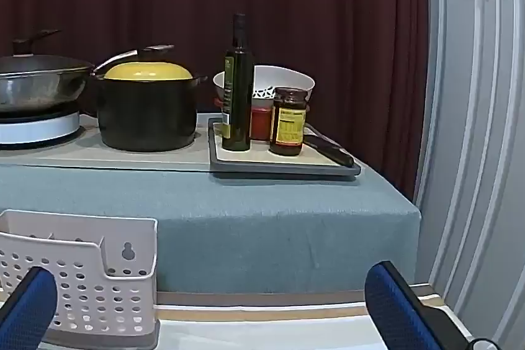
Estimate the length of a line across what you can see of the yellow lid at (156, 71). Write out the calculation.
Physical span ≈ 16.4 cm
Edges: (108, 71), (188, 71)
Span in pixels = 188 − 108 = 80 px
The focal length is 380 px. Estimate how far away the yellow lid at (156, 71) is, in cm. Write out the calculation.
Depth = focal length × physical span / span in pixels = 380 × 16.4 / 80 = 77.9 cm
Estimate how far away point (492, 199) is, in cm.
73.0
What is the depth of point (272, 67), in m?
0.955
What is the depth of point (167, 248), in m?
0.617
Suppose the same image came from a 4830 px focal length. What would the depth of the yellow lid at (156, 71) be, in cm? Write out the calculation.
Depth = focal length × physical span / span in pixels = 4830 × 16.4 / 80 = 990.1 cm
